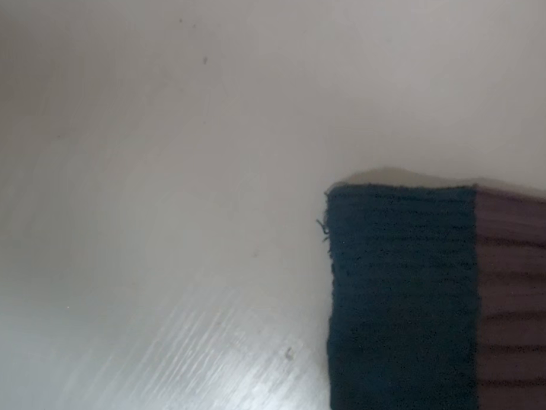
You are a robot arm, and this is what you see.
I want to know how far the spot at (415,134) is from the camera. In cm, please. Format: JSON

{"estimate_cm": 11.6}

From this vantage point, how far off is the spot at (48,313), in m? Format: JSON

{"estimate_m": 0.145}

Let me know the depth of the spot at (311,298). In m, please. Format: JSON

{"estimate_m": 0.123}

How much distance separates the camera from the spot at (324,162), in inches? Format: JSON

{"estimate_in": 4.8}

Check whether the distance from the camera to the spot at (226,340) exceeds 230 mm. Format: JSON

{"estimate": false}

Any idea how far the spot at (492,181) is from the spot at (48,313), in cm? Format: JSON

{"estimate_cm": 14.6}

